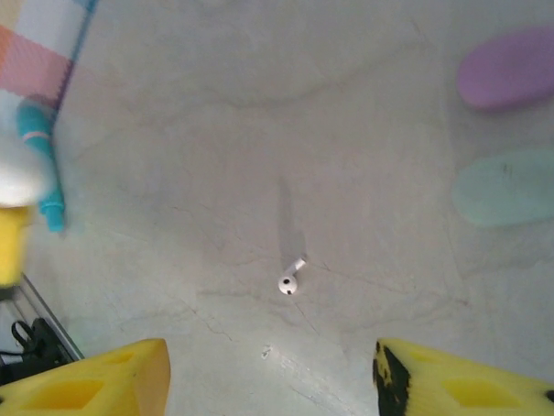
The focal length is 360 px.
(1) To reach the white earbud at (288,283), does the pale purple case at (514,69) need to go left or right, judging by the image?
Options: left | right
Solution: left
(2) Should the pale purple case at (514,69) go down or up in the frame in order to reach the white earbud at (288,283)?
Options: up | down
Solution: down
